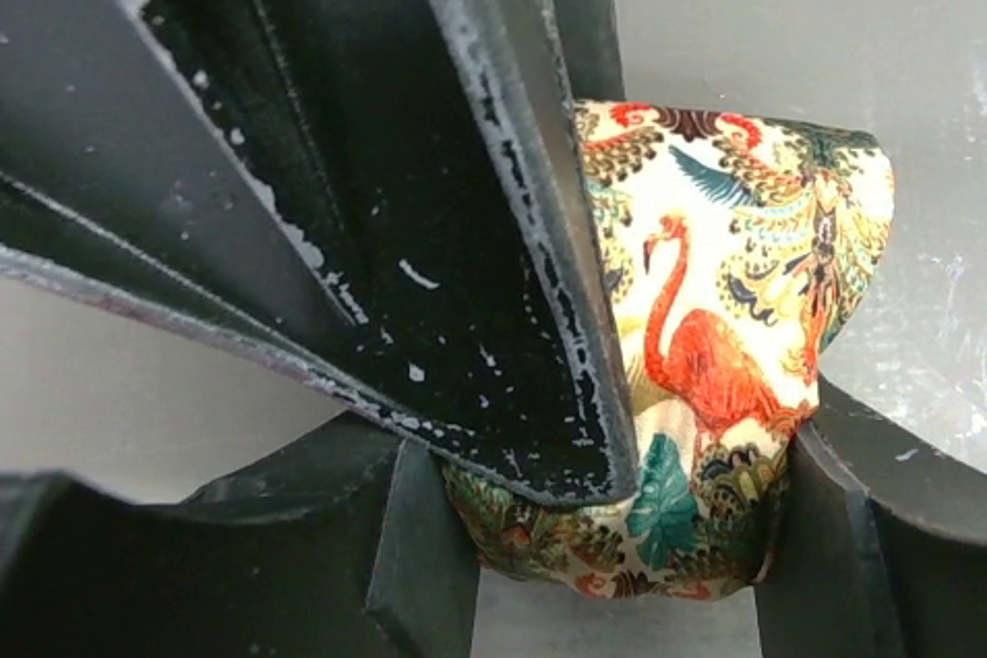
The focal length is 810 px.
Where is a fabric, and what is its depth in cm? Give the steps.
Location: (745, 228)
Edges: (580, 590), (752, 118)
Apparent span = sqrt((752 - 580)^2 + (590 - 118)^2) = 502 px
True span: about 6.1 cm
Distance = focal length * true span / apparent span = 810 * 6.1 / 502 = 9.8 cm
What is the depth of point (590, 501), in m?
0.09
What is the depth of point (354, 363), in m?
0.08
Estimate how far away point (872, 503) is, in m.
0.07
